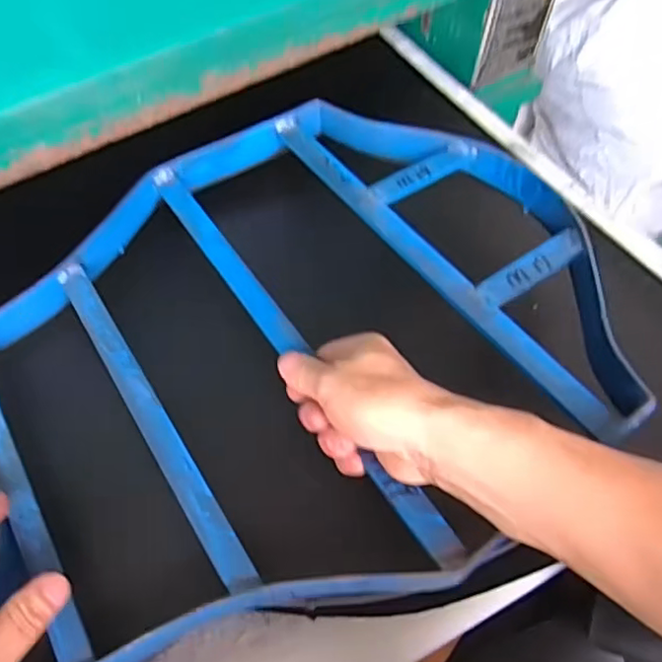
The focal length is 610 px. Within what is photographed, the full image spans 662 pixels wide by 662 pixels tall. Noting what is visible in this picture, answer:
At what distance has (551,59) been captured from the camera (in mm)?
1448

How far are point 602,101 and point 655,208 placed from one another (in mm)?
308

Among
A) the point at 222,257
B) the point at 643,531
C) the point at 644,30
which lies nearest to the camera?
the point at 643,531

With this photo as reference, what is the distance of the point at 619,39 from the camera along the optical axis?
1.33m

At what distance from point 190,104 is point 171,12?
12.0 cm

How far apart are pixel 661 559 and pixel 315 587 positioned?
173 mm

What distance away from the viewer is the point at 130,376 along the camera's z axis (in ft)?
1.38

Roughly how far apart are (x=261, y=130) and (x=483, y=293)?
0.839 ft

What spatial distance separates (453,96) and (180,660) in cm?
61.2

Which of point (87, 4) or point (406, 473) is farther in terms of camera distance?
point (87, 4)

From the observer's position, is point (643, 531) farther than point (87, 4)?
No

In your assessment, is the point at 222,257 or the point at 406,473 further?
the point at 222,257

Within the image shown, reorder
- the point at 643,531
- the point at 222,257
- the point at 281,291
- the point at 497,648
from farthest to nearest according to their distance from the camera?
the point at 281,291 > the point at 222,257 > the point at 497,648 > the point at 643,531

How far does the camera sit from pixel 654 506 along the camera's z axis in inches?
11.09

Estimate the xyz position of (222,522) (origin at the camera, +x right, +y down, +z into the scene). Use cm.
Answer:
(-6.7, 11.8, 35.7)

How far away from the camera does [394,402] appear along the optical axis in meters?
0.34

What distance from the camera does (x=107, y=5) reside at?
0.56m

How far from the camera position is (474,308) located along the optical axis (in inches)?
17.36

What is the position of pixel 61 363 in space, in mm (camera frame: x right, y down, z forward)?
(-230, 28, 494)

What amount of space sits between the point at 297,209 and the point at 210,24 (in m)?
0.19

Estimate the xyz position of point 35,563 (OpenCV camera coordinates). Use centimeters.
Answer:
(-18.4, 14.4, 34.6)

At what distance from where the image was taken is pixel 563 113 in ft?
4.95

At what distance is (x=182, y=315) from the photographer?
586 mm
